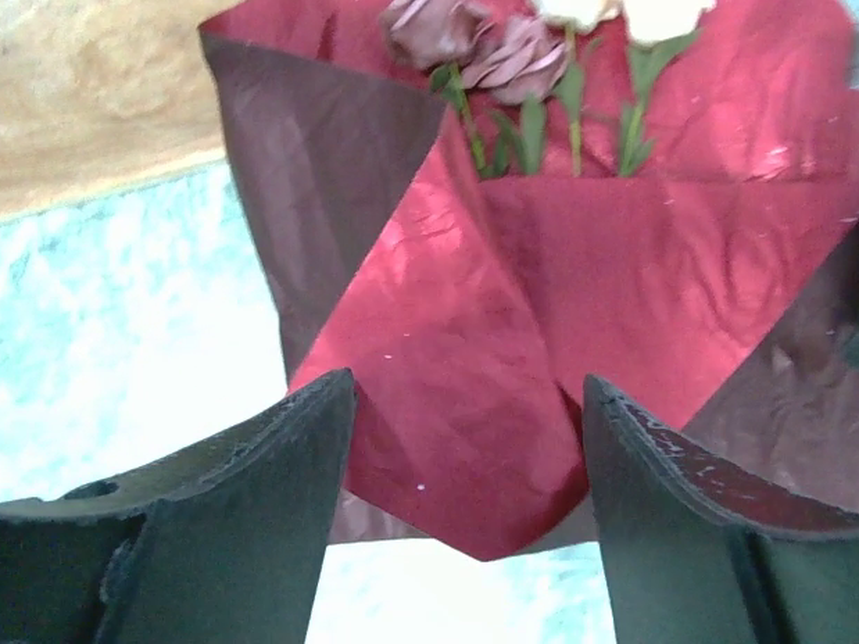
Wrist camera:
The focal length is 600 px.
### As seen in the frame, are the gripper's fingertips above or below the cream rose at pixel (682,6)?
below

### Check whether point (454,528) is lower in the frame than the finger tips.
yes

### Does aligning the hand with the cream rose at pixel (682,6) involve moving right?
yes

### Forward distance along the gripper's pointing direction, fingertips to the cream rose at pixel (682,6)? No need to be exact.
0.21 m

